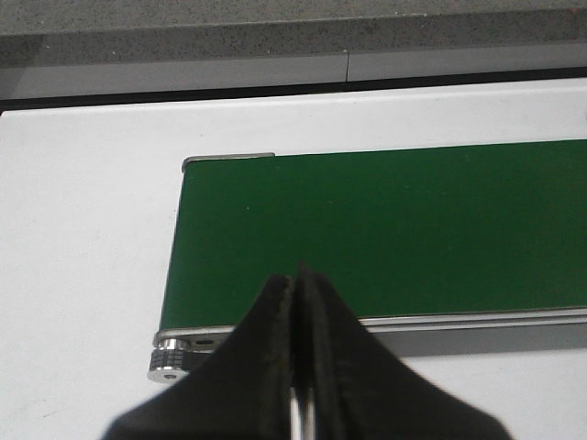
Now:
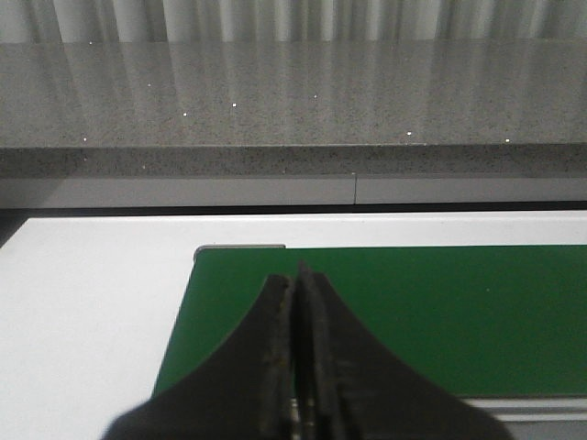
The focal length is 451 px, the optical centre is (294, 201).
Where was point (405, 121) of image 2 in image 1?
out of view
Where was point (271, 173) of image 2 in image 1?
[255, 54]
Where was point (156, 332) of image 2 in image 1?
[155, 237]
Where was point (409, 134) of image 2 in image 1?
[408, 1]
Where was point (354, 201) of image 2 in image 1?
[346, 79]
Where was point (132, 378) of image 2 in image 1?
[140, 284]
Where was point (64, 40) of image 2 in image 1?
out of view
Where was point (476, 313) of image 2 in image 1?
[462, 223]
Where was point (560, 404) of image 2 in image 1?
[531, 314]
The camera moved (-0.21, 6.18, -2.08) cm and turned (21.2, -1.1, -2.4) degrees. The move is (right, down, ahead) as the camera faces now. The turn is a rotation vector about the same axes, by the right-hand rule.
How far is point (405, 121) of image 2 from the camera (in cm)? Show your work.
In image 1: out of view, so can't triangulate
Estimated depth ~ 58.1 cm
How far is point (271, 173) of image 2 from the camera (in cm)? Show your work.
In image 1: (255, 54)
Lens distortion: small
Corrected for the turn = (255, 54) rotated by (-21.2, 1.1, 2.4) degrees = (268, 225)
Shift in y = 225 - 173 = 52 px
Pixels from centre = 225 - 201 = 24 px
Depth = (focal length * move down - pixels from centre * move ahead) / shift = (451 * 6.18 - 24 * (-2.08)) / 52 = (2787.18 - (-49.92)) / 52 = 2837.1 / 52 = 54.6 cm
